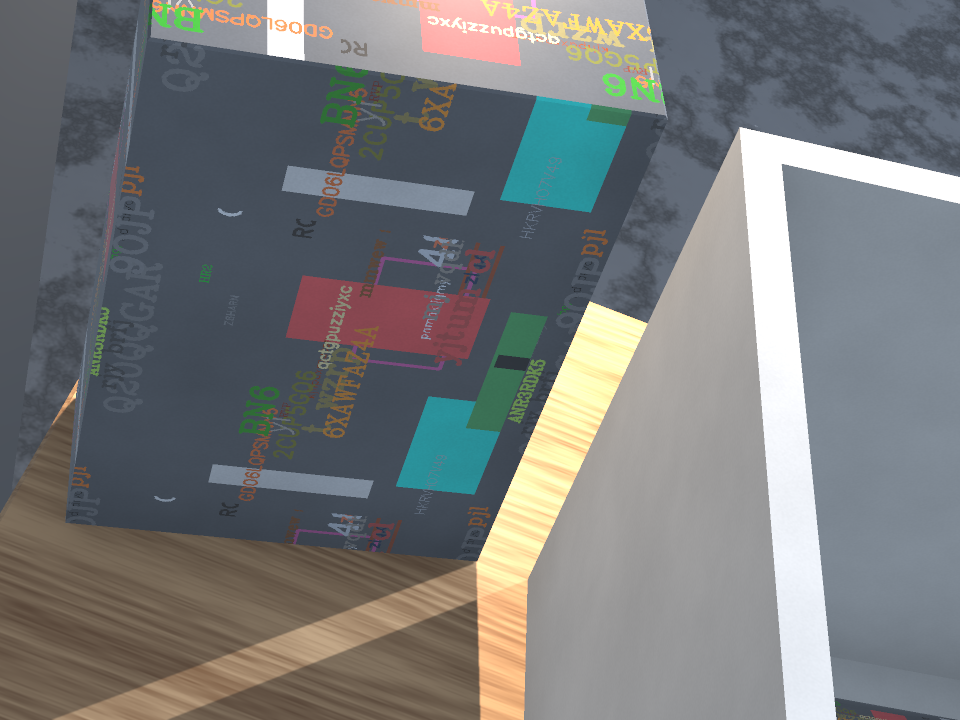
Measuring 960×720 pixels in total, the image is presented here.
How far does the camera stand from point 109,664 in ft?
2.11

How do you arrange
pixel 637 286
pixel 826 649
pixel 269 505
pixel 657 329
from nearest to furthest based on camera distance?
pixel 826 649
pixel 657 329
pixel 269 505
pixel 637 286

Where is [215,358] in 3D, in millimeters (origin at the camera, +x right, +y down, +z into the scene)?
(-82, 0, 616)

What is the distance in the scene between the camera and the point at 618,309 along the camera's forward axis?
6.800 ft

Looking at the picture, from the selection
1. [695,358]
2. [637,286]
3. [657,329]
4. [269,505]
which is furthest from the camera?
[637,286]

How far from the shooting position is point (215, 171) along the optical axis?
1.828 ft

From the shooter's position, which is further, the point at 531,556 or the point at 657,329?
the point at 531,556

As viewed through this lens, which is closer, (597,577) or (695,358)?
(695,358)

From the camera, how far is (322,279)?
593mm

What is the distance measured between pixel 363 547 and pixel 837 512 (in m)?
0.17

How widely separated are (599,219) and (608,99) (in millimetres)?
43

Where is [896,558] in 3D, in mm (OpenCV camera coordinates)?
(141, 67, 673)

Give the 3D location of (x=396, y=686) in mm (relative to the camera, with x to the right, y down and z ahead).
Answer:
(-28, 109, 665)

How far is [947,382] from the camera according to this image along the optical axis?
608mm

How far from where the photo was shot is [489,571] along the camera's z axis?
27.84 inches

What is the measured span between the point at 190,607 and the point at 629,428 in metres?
0.17

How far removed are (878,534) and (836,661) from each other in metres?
0.07

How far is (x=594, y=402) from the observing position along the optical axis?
775 mm

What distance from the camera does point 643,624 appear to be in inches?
21.51

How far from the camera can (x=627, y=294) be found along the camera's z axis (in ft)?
6.86

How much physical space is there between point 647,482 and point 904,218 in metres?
0.10

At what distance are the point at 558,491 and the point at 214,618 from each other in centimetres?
14.5

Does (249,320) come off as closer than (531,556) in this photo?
Yes
